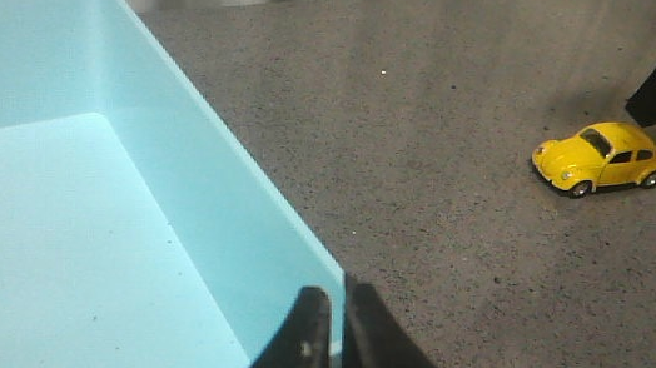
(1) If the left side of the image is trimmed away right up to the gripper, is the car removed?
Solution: No.
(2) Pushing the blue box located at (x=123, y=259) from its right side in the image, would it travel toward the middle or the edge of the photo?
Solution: The edge.
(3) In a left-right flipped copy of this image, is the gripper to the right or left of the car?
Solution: Right.
